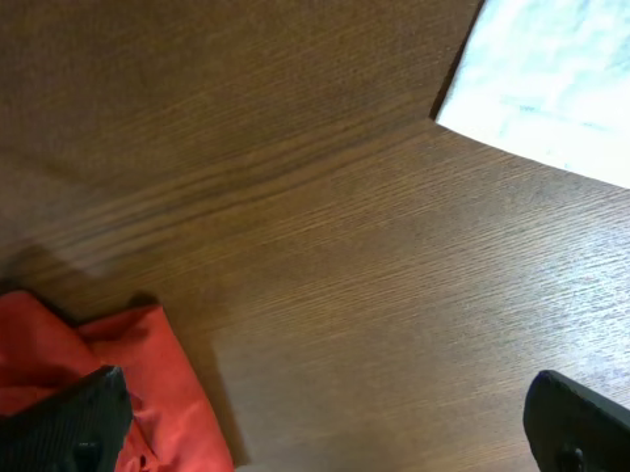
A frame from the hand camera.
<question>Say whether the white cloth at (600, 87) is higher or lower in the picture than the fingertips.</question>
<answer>Higher.</answer>
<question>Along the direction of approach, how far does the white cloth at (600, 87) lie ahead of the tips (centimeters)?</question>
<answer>About 17.1 cm.</answer>
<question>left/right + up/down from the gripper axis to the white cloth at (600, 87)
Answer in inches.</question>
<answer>Right: 5.8 in, then up: 1.9 in.</answer>
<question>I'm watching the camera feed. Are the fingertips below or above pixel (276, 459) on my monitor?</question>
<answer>Above.</answer>
